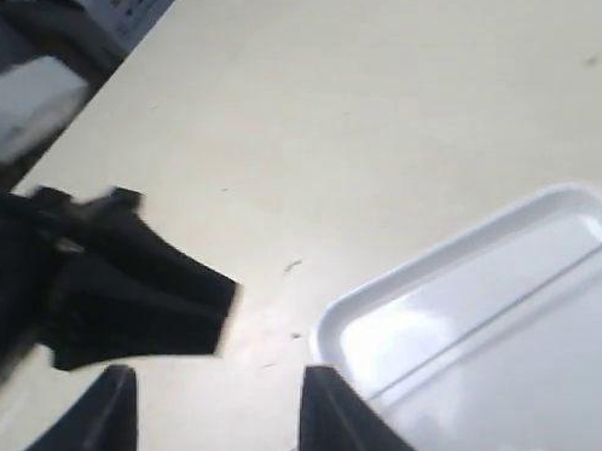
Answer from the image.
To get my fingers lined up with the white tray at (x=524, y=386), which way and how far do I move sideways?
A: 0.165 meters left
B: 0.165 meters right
B

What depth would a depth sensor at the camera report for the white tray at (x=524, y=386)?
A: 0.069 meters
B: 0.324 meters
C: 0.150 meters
B

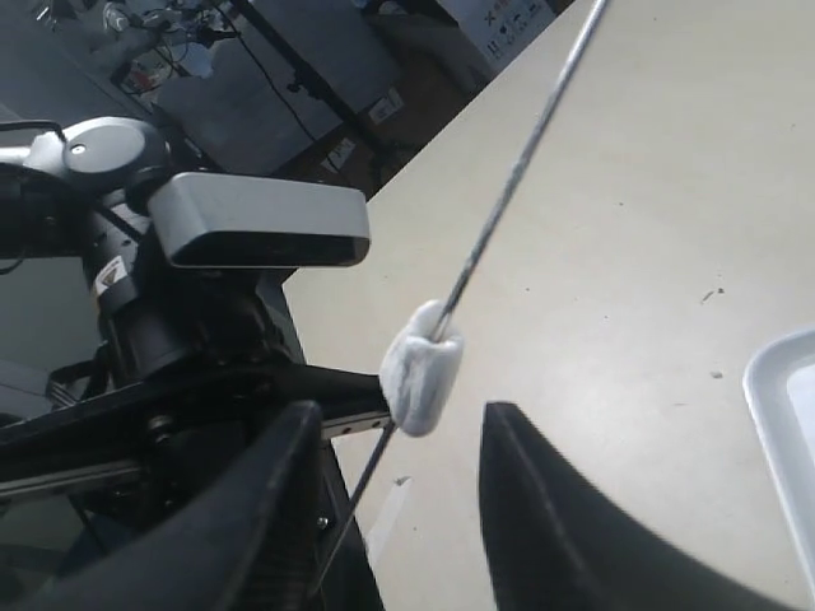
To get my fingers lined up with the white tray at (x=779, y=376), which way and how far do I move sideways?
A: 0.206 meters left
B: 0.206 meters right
B

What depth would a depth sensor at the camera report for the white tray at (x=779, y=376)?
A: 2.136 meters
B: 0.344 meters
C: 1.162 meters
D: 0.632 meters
B

